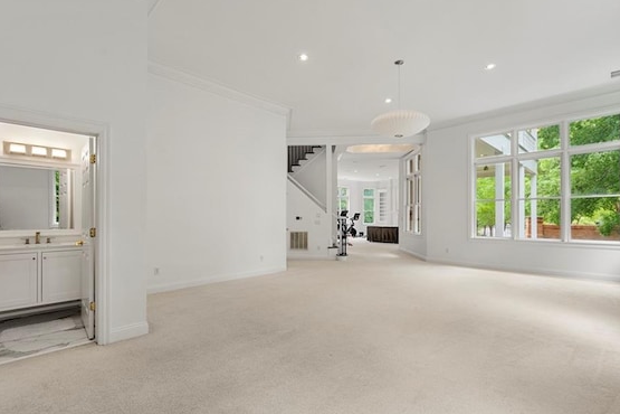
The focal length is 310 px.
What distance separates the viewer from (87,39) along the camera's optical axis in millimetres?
2768

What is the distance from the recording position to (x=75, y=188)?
13.4ft

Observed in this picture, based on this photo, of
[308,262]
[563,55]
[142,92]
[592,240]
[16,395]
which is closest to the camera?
[16,395]

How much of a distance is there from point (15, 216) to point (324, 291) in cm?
425

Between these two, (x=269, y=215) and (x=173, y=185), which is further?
(x=269, y=215)

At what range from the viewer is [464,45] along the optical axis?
430 cm

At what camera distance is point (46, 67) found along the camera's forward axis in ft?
8.33

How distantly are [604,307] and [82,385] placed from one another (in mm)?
5899

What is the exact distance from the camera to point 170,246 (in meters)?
4.82

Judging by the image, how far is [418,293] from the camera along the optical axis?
478 cm

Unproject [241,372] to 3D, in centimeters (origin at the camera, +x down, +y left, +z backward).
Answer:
(128, 53, -232)

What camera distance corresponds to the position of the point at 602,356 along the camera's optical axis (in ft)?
8.82

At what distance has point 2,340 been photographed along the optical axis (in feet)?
9.33

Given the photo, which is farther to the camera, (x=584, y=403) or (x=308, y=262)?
(x=308, y=262)

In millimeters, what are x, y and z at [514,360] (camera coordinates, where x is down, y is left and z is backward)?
(1279, -1694, -2578)

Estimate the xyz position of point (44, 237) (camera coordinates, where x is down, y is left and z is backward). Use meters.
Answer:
(0.40, 3.42, -3.80)

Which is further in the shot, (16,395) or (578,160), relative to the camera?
(578,160)

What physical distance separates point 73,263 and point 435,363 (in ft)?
13.6

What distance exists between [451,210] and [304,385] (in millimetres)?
6896

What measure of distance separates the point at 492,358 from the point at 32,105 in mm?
4374

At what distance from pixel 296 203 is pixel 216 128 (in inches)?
153

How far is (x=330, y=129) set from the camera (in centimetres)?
859

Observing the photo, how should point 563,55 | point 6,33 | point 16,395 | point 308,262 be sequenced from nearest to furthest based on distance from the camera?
point 16,395, point 6,33, point 563,55, point 308,262
